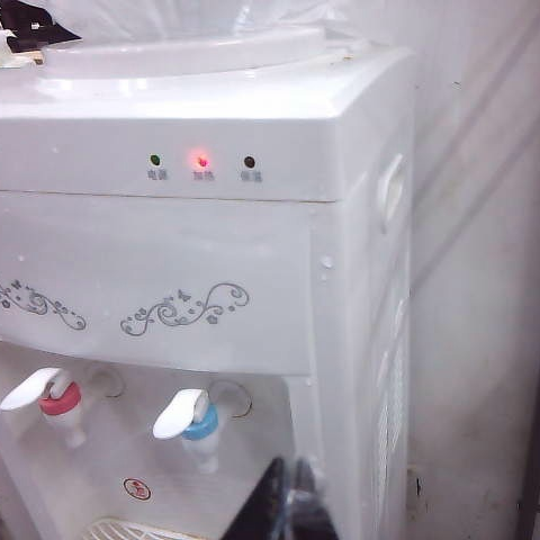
Teleop here — fingers closer to the white vertical switch at pixel <26, 389> or the blue-collared tap at pixel <199, 425>?

It's the blue-collared tap that's closer.

